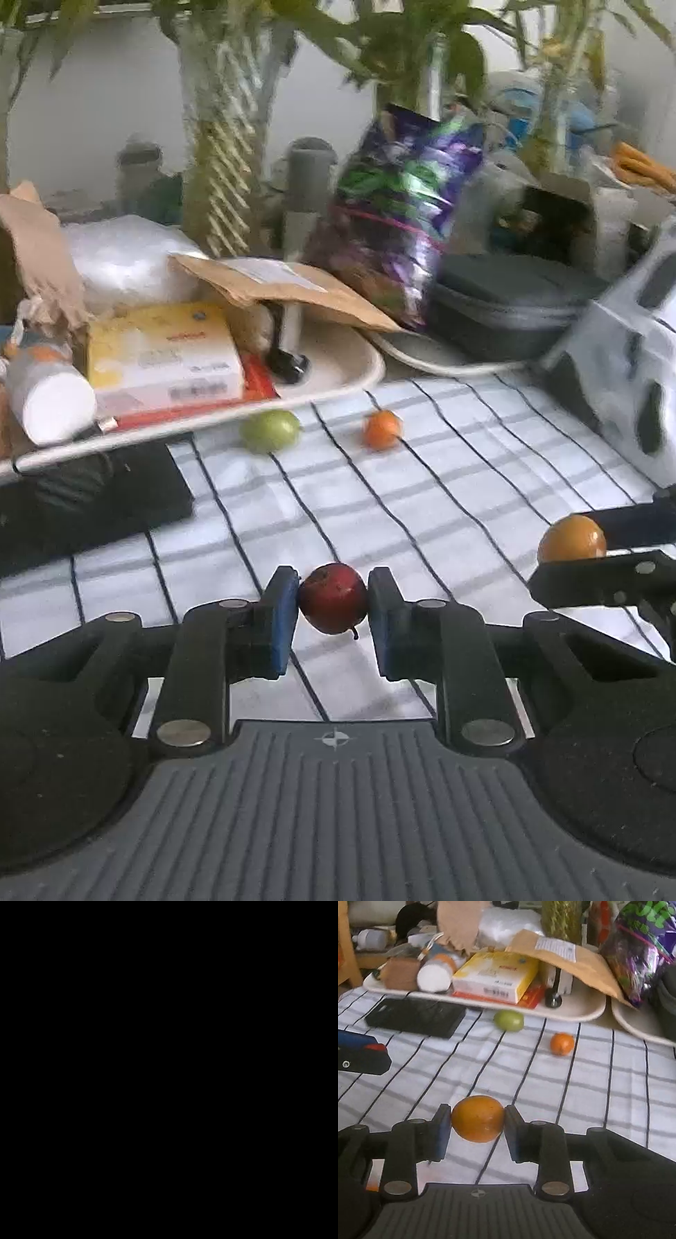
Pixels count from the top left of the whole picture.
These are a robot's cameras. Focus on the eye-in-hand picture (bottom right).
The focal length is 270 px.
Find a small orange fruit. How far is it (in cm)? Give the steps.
Location: (562, 1043)
Edges: (562, 1032), (562, 1056)
Size in pixels = 1056 - 1032 = 24 px
Actual size: about 2.7 cm
Depth = focal length * actual size / size in pixels = 270 * 2.7 / 24 = 30.4 cm
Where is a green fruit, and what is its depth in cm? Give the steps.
Location: (509, 1020)
Edges: (493, 1020), (523, 1021)
Size in pixels = sqrt((523 - 493)^2 + (1021 - 1020)^2) = 30 px
Actual size: about 3.9 cm
Depth = focal length * actual size / size in pixels = 270 * 3.9 / 30 = 35.1 cm
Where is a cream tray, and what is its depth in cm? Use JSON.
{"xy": [589, 1012], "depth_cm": 34.8}
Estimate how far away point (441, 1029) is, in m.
0.35
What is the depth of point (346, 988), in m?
0.88
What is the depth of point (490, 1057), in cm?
31.4
